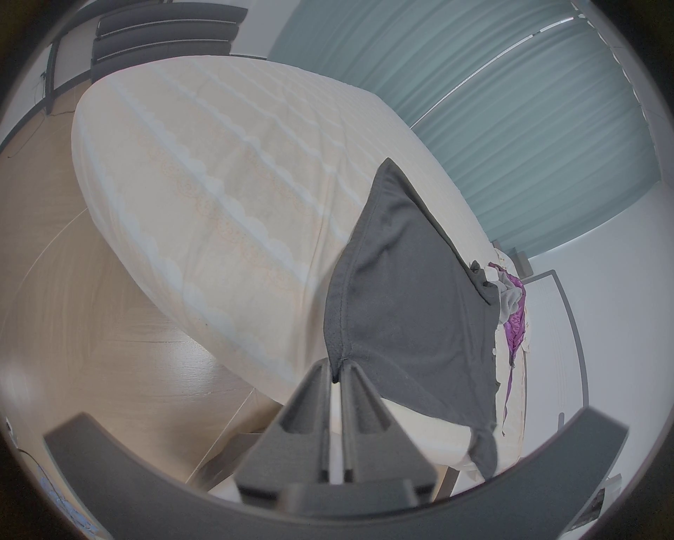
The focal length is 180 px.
the spot at pixel <420, 192> camera range: 44 centimetres
dist the spot at pixel <273, 274> to the spot at pixel <420, 192>: 46 centimetres
the spot at pixel <226, 411> or the spot at pixel <355, 294> nearer camera: The spot at pixel <355, 294>
the spot at pixel <197, 267> camera depth: 11 centimetres
camera depth of the spot at pixel <273, 274>: 15 centimetres
Euclidean the spot at pixel <458, 256>–the spot at pixel <355, 294>: 39 centimetres
the spot at pixel <458, 256> depth value: 42 centimetres
depth of the spot at pixel <207, 204>: 13 centimetres
